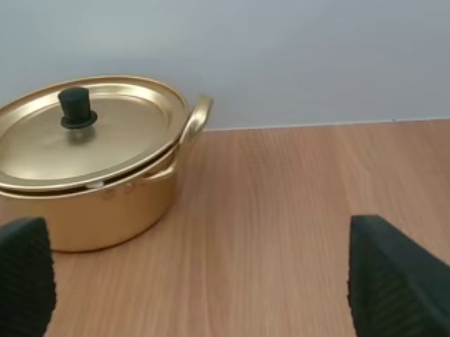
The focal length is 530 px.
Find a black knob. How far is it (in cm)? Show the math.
Location: (77, 107)
Endpoints: (75, 87), (79, 129)
Span in pixels = √((79 − 75)² + (129 − 87)²) = 42 px
Real span ≈ 3.2 cm
Depth = focal length × real span ÷ span in pixels = 530 × 3.2 ÷ 42 = 40.4 cm
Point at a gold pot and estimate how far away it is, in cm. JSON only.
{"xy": [103, 210], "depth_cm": 36.7}
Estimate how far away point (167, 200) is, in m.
0.418
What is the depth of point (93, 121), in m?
0.407
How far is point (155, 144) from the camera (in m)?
0.379
